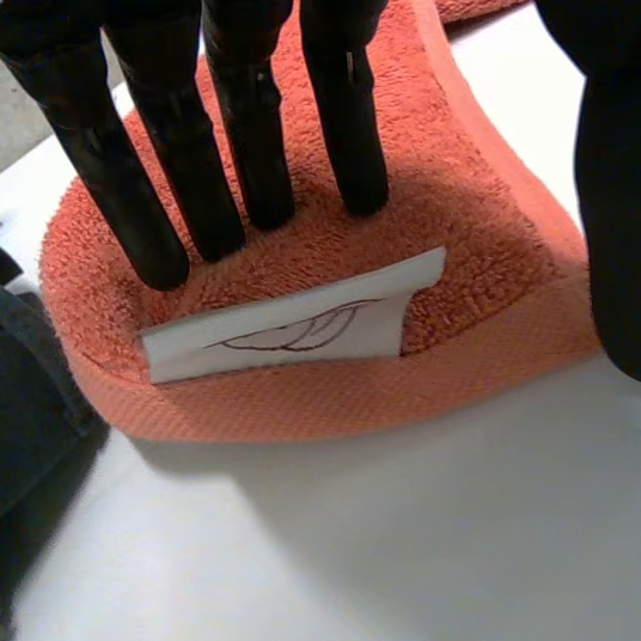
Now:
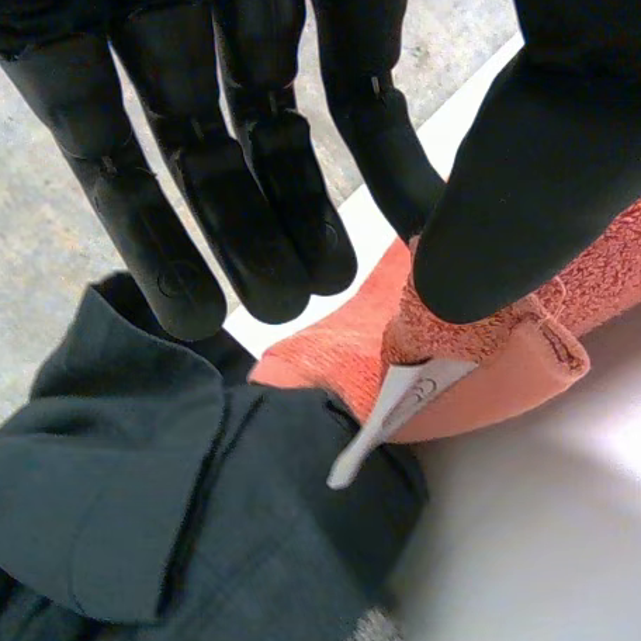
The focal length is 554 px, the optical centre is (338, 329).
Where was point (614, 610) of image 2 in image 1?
[248, 614]
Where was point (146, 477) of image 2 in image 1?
out of view
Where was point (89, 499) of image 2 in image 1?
out of view
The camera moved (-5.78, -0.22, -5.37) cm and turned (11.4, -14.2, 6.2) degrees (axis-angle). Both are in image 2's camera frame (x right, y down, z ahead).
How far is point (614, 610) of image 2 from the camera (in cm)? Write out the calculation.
In image 1: (248, 614)
Lens distortion: small
Without the rotation = (248, 614) rotated by (-11.4, 14.2, -6.2) degrees = (426, 772)
Shift in x = 426 - 614 = -188 px
Pixels from centre = 426 - 338 = 88 px
Depth = (focal length × move right - pixels from centre × move ahead) / shift = (554 × (-5.78) - 88 × (-5.37)) / (-188) = (-3202.12 - (-472.56)) / (-188) = -2729.56 / (-188) = 14.5 cm
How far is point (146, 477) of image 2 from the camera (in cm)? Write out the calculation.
In image 1: out of view, so can't triangulate
Depth by eye ≈ 18.5 cm
